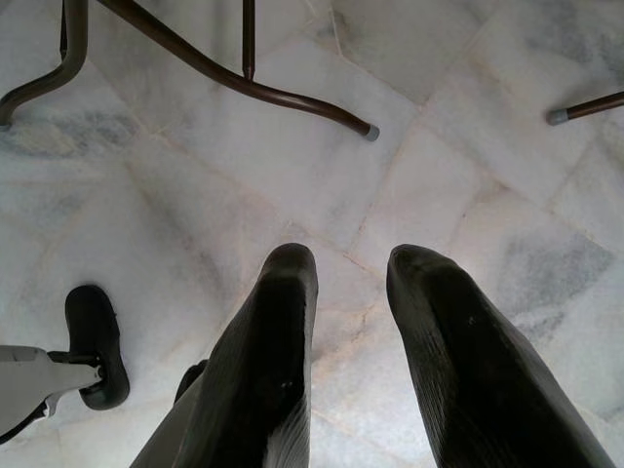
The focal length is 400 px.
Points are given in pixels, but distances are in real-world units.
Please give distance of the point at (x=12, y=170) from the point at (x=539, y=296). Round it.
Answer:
0.94 m
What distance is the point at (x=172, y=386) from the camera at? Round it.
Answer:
0.64 m
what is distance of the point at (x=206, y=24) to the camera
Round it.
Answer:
0.71 m
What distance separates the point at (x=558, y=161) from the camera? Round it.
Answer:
0.71 m
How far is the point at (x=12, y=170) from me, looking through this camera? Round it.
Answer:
0.68 m
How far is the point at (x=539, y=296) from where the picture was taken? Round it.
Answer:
0.68 m
